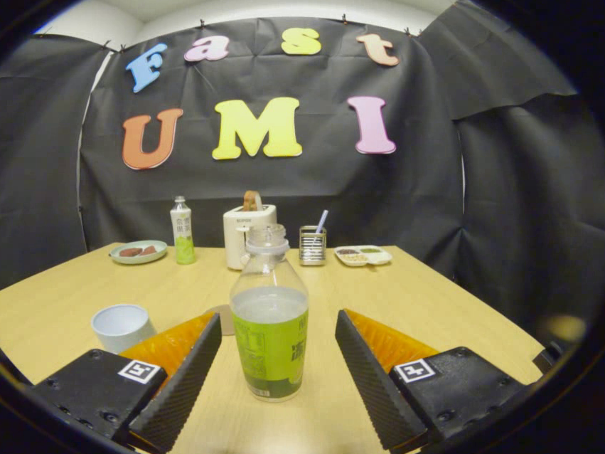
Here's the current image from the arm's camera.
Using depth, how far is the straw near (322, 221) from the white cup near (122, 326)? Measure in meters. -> 0.607 metres.
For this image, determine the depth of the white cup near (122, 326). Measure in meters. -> 0.188 metres.
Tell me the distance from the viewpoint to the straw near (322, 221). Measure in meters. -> 0.703 metres.
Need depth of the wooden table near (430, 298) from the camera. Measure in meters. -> 0.398 metres.
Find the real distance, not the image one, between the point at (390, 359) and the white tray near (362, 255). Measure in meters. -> 0.601 metres.
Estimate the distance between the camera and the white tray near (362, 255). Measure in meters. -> 0.671 metres.
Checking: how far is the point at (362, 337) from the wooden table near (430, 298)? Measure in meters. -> 0.385 metres.
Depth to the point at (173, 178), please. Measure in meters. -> 0.787 metres.
